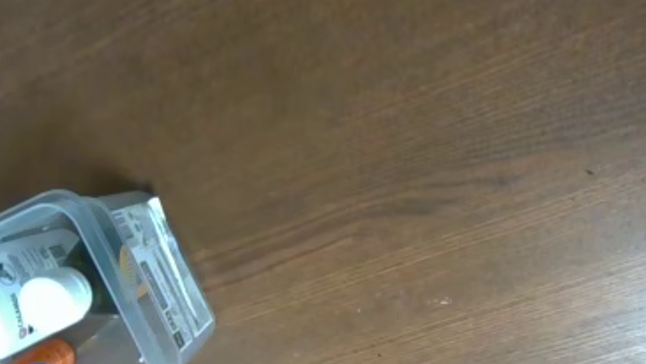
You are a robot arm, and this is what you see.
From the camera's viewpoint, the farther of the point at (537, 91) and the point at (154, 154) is the point at (154, 154).
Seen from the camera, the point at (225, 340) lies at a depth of 16 inches.
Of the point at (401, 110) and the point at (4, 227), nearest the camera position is the point at (4, 227).
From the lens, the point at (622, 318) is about 14 inches away.
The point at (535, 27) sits 13 inches from the camera.
